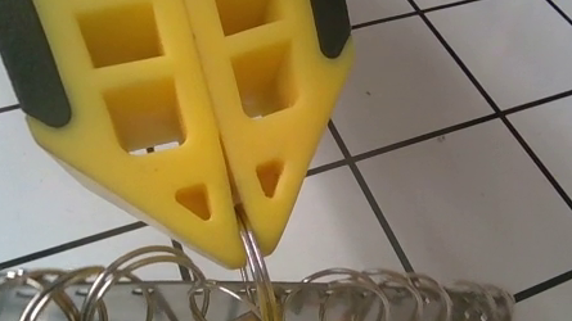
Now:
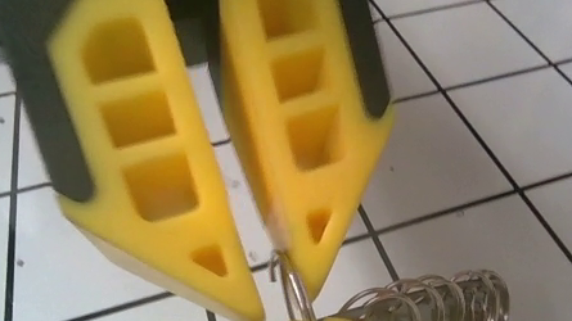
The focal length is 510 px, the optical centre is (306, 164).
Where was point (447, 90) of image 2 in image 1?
[425, 11]
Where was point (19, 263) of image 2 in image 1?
out of view
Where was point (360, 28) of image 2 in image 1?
moved
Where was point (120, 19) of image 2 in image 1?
moved
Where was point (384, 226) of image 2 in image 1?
[362, 152]
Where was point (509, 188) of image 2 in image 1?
[490, 111]
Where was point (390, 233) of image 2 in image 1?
[367, 159]
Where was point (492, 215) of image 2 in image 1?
[474, 139]
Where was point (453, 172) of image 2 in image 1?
[432, 96]
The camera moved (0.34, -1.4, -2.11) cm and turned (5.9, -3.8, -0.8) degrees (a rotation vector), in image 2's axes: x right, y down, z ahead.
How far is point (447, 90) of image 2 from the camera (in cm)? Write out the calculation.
Same point in image 1: (425, 11)
Lens distortion: small
Corrected for the turn = (425, 11) rotated by (-5.9, 3.8, 0.8) degrees = (460, 66)
Disparity in y = 66 − 90 = -24 px
Pixels from centre = 66 − 164 = -98 px
Depth = (focal length × move down − pixels from centre × move ahead) ÷ disparity = (510 × (-1.4) − (-98) × (-2.11)) ÷ (-24) = (-714 − 206.78) ÷ (-24) = -920.78 ÷ (-24) = 38.4 cm
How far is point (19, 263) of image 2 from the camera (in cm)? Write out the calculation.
Same point in image 1: out of view, so can't triangulate
Depth by eye ≈ 28.2 cm
